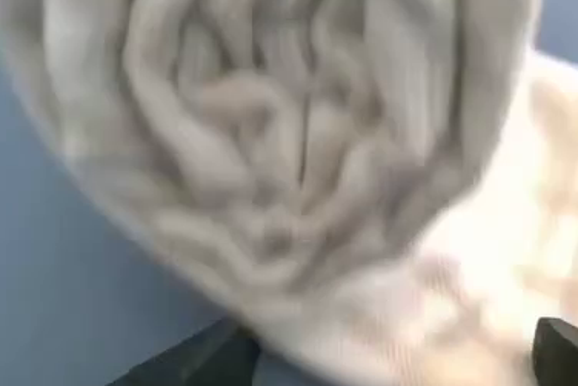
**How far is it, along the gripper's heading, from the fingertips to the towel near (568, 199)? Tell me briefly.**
3.1 cm in the pointing direction.

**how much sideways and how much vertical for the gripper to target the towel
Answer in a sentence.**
Correction is 4.6 cm right and 2.2 cm up.

